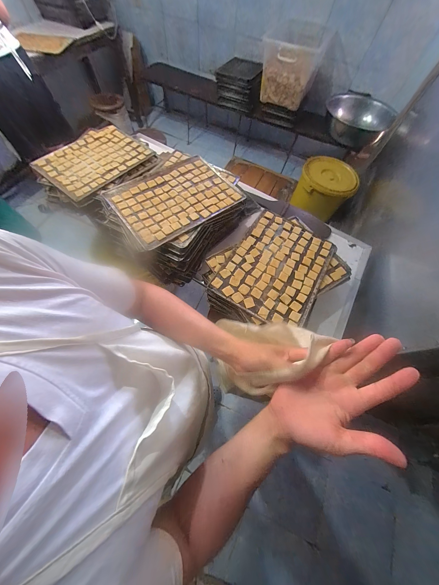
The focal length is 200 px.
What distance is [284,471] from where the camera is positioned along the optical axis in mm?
1218

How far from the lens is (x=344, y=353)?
0.275 m

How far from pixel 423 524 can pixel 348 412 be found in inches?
70.48

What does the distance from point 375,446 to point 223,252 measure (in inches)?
24.70

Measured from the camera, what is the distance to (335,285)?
2.347 feet

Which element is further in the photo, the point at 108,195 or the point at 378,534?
the point at 378,534

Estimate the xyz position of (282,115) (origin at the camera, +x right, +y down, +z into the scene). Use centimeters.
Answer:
(65.3, -181.3, 200.1)

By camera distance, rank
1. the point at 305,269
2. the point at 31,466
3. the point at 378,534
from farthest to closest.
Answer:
the point at 378,534
the point at 305,269
the point at 31,466

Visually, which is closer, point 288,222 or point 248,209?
point 288,222

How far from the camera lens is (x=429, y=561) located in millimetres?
1055

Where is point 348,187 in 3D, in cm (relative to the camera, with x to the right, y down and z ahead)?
(103.4, -83.6, 155.8)

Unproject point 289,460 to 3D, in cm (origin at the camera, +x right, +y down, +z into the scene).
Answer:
(45.0, 106.7, 124.2)

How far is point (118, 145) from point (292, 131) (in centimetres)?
211.8

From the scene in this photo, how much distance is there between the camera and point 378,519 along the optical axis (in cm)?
112.5

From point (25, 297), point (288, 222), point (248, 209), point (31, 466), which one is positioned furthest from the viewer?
point (248, 209)

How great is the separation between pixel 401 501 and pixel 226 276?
173.7cm

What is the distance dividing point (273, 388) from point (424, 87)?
233.1 centimetres

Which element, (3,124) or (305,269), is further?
(3,124)

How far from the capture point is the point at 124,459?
0.659 ft

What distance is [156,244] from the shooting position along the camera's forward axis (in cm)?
66.0

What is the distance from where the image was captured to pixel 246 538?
114.0 centimetres

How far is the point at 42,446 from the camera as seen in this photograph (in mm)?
148

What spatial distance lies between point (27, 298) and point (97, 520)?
0.656 feet
